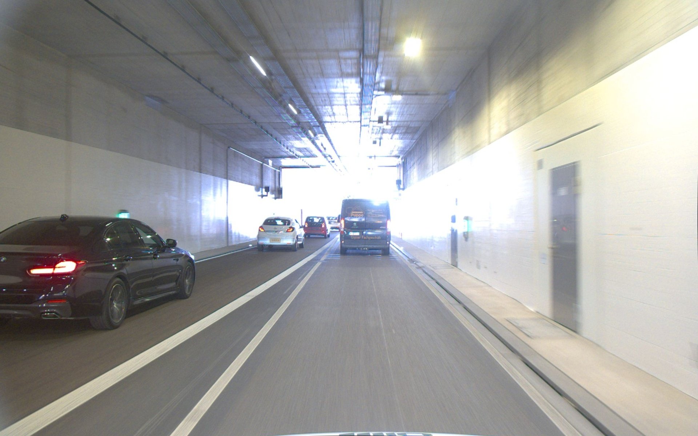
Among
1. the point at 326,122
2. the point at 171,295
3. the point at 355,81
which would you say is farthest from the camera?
the point at 326,122

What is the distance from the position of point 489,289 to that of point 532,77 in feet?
15.0

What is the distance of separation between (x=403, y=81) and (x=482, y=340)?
32.8 feet

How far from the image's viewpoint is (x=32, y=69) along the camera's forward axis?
12.0m

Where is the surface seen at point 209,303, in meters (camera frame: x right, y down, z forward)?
(-2.61, 1.53, 10.55)

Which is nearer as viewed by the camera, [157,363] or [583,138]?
[157,363]

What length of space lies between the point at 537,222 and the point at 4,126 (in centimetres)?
990

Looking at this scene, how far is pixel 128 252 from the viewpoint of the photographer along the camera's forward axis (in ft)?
28.0

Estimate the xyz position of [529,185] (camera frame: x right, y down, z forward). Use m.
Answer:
(3.01, -0.48, 10.12)

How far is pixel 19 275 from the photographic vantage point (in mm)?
6380

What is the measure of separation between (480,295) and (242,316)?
4.87 m

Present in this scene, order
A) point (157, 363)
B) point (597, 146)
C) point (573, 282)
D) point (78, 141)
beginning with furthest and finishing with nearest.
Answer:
point (78, 141) → point (573, 282) → point (597, 146) → point (157, 363)

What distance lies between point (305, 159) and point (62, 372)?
3323 centimetres

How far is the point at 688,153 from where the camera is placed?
5.17m

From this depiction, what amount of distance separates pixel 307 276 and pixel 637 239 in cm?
994

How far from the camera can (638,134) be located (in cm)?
610

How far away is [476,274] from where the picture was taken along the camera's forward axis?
590 inches

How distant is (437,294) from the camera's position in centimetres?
1196

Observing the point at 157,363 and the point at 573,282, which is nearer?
the point at 157,363

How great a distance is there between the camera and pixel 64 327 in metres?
6.66

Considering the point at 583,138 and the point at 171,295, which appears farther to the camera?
the point at 171,295

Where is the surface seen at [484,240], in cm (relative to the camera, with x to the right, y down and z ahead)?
(309, 58, 1392)

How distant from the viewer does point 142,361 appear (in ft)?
20.9
